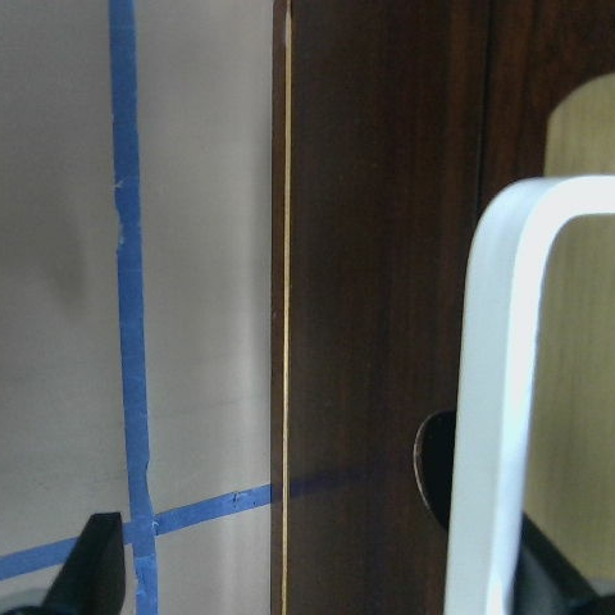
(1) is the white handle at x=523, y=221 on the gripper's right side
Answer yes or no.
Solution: Yes
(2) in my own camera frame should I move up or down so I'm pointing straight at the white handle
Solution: Move the hand up.
